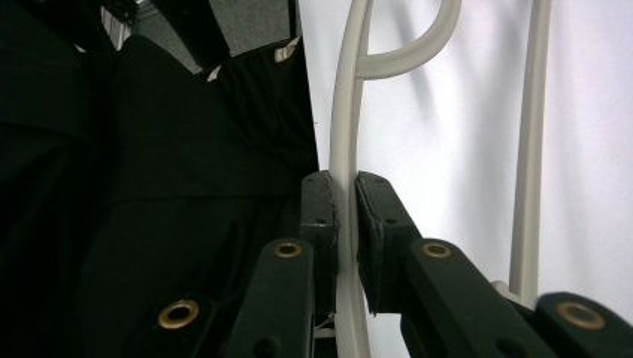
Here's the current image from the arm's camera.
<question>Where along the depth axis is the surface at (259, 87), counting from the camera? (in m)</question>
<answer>0.358 m</answer>
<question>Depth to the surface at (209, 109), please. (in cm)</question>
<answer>28.6 cm</answer>
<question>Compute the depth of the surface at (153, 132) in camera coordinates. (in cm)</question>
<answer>26.6 cm</answer>
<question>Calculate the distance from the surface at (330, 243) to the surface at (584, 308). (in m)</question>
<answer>0.049 m</answer>
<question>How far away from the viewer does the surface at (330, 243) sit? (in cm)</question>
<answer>7.8 cm</answer>
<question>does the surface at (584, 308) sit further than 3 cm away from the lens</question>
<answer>Yes</answer>
